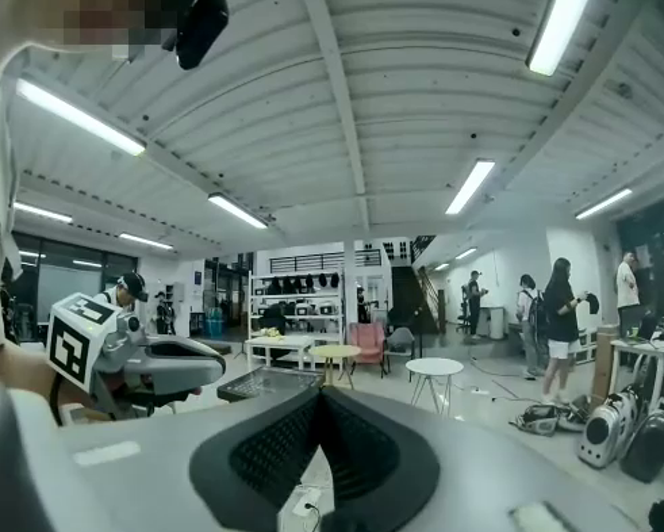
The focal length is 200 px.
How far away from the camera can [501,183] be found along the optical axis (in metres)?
2.293

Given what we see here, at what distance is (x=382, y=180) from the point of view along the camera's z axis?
2761mm

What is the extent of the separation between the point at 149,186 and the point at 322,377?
10.944ft

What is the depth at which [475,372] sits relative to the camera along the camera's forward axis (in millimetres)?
2734

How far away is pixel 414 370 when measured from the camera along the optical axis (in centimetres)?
150.5

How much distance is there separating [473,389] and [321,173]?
3.534 m

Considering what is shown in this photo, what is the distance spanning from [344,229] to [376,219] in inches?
31.76

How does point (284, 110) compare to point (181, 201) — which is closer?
point (284, 110)

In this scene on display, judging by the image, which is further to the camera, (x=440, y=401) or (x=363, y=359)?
(x=363, y=359)

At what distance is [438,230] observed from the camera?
4009 millimetres

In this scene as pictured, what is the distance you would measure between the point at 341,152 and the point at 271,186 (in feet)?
3.783

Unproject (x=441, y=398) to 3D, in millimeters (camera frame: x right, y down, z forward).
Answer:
(1385, 1610, 2062)

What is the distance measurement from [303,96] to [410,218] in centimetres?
320.5

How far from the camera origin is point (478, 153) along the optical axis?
2.007 meters

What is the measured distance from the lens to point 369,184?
2.871m

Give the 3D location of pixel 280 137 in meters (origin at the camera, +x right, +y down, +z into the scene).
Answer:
(-0.510, -1.328, 1.894)

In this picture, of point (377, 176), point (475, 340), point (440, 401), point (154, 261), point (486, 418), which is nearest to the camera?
point (486, 418)

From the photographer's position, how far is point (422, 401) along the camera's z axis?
2062 millimetres

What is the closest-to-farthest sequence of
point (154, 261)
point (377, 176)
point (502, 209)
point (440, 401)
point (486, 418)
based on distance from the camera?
point (486, 418) < point (440, 401) < point (377, 176) < point (502, 209) < point (154, 261)

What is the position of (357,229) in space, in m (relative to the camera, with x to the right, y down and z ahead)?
(0.576, -0.821, 4.542)

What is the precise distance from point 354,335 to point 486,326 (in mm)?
3438

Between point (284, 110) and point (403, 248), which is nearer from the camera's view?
point (284, 110)

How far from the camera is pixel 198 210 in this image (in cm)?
318.7
